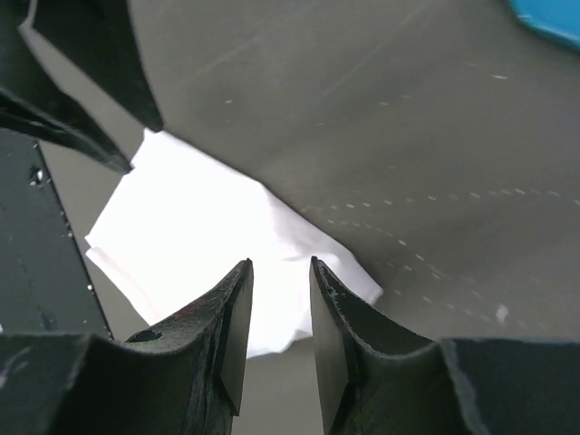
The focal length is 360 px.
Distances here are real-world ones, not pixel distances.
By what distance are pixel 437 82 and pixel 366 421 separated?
0.808 feet

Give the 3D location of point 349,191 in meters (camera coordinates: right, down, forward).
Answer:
(0.045, -0.022, 0.266)

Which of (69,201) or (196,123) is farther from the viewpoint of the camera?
(69,201)

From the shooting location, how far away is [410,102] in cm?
25.3

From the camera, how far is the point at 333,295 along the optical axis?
10.3 centimetres

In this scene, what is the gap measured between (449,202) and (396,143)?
0.056 metres

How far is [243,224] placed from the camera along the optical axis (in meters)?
0.288

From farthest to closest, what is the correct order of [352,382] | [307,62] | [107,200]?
1. [107,200]
2. [307,62]
3. [352,382]

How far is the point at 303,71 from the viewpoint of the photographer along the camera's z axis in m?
0.272

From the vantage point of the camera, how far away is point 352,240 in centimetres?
26.7

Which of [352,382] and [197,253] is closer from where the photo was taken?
[352,382]

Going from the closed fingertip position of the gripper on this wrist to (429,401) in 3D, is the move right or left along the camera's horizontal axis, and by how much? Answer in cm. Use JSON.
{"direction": "right", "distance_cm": 1.9}

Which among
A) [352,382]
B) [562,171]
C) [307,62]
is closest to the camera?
[352,382]

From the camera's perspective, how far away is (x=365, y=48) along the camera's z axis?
26.0 cm

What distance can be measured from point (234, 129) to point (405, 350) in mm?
253

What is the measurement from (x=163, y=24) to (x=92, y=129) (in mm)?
183

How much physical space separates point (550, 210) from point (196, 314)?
0.246 metres

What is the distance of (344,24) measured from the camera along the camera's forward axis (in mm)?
263

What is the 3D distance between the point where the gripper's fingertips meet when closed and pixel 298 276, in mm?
128

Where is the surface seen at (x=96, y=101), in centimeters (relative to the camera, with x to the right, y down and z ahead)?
(-17.6, -10.8, 32.0)

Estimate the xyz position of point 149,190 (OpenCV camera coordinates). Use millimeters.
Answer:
(-122, -26, 308)

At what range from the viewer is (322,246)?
0.264 metres

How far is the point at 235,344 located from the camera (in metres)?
0.095

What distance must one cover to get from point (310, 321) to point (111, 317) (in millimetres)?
187

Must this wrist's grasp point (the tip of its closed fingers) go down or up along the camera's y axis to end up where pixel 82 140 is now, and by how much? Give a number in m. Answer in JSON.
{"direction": "up", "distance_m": 0.060}

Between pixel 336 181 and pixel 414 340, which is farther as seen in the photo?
pixel 336 181

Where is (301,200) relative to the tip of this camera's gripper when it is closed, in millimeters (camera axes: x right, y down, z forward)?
(13, -35, 127)
